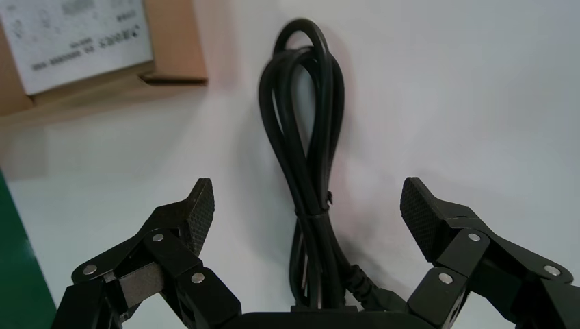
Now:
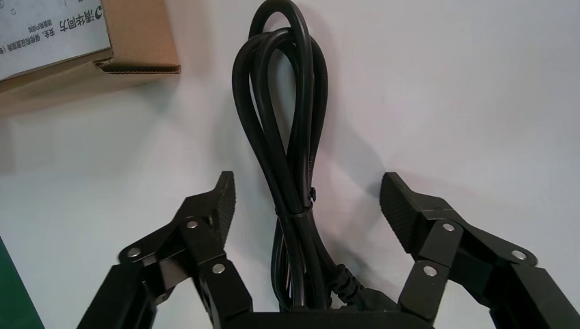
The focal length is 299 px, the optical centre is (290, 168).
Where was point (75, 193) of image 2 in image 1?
[103, 196]
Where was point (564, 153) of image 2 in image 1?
[567, 156]
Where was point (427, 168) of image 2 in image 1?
[437, 172]
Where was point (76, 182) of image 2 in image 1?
[105, 186]
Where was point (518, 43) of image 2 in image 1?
[520, 56]
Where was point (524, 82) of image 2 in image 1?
[527, 91]
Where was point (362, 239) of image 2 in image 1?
[377, 239]
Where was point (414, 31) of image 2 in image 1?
[425, 46]
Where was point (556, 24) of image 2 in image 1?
[554, 39]
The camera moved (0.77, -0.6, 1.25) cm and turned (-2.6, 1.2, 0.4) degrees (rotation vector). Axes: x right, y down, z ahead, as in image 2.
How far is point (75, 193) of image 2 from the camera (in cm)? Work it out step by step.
Match in image 1: (103, 196)
Lens distortion: small
With the camera's turn undone = (103, 196) rotated by (2.6, -1.2, -0.4) degrees = (95, 184)
Parallax in x = 95 - 75 = 20 px
Pixels from centre = 95 - 290 = -195 px
Depth = (focal length × move right - pixels from centre × move ahead) / parallax = (299 × 0.77 - (-195) × 1.25) / 20 = (230.23 - (-243.75)) / 20 = 473.98 / 20 = 23.7 cm
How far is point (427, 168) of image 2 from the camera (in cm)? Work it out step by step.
Match in image 1: (437, 172)
Lens distortion: small
With the camera's turn undone = (437, 172) rotated by (2.6, -1.2, -0.4) degrees = (429, 157)
Parallax in y = 157 - 168 = -11 px
Pixels from centre = 157 - 168 = -11 px
Depth = (focal length × move down - pixels from centre × move ahead) / parallax = (299 × (-0.6) - (-11) × 1.25) / (-11) = (-179.4 - (-13.75)) / (-11) = -165.65 / (-11) = 15.1 cm
